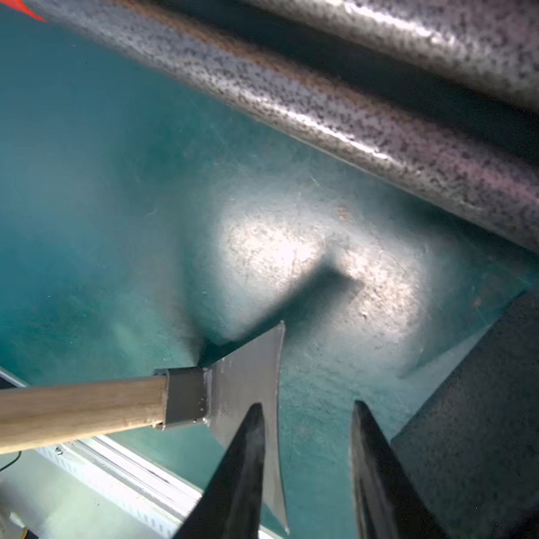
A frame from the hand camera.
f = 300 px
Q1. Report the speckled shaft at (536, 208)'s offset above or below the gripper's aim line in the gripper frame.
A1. Up: 0.062 m

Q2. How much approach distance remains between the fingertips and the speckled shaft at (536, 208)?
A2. 0.019 m

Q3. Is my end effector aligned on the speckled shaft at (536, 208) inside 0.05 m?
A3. No

